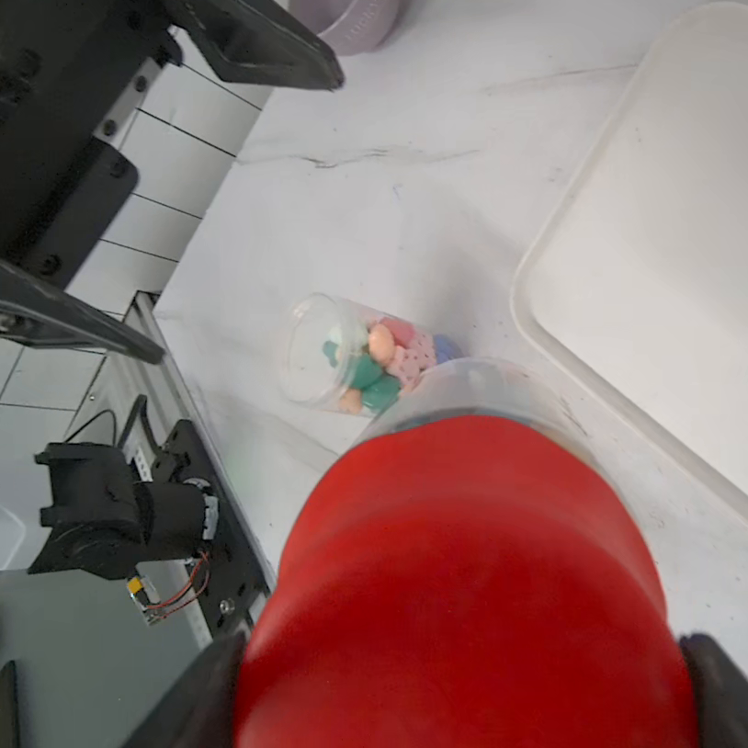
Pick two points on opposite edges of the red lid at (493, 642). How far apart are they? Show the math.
True size ≈ 5.7 cm
Opposite edges: (249, 644), (674, 641)
Size in the image = sqrt((674 - 249)^2 + (644 - 641)^2) = 425 px
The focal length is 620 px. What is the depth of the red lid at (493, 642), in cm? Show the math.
Distance from the camera = focal length * true size / size in the image = 620 * 5.7 / 425 = 8.3 cm
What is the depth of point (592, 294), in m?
0.384
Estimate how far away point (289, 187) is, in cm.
61.0
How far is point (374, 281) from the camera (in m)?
0.510
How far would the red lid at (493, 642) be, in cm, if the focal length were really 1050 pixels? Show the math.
Distance from the camera = focal length * true size / size in the image = 1050 * 5.7 / 425 = 14.1 cm
